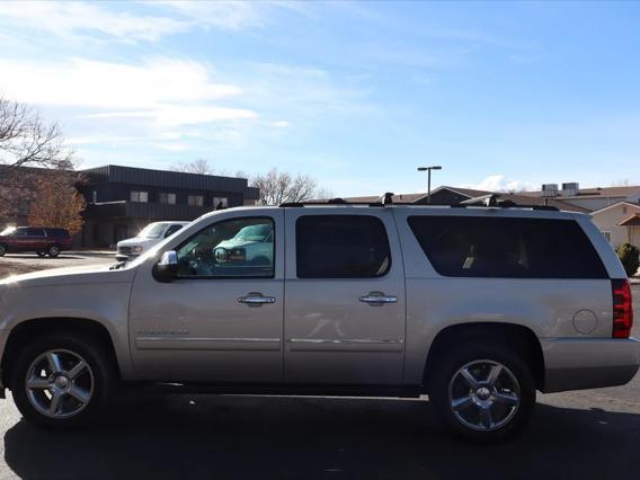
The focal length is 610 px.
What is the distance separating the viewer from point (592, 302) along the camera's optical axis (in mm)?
4869

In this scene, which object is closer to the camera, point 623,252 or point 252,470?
point 252,470

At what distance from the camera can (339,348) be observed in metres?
4.79

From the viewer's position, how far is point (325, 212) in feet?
16.7

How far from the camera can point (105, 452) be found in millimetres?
4512

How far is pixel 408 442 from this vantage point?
493 centimetres

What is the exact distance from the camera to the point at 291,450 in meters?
4.68

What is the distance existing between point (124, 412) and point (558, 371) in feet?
12.4

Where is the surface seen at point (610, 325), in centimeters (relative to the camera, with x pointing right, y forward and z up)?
(229, 488, -67)

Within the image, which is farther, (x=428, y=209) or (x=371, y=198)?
(x=371, y=198)

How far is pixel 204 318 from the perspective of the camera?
4786 mm

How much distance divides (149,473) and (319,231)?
2.21 metres

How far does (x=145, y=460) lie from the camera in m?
4.39

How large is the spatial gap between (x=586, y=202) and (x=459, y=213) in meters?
78.6

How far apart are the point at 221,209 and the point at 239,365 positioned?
1.44 meters

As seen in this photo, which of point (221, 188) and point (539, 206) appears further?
point (221, 188)

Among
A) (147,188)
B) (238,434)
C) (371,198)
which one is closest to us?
(238,434)

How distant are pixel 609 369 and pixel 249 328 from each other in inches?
112

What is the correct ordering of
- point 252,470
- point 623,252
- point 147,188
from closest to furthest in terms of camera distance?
point 252,470, point 623,252, point 147,188

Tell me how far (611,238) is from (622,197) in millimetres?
15654

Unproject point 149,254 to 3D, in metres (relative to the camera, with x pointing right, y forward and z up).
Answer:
(-1.40, 4.97, -0.12)

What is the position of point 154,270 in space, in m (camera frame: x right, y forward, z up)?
(-1.31, 4.81, -0.25)

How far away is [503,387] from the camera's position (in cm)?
491
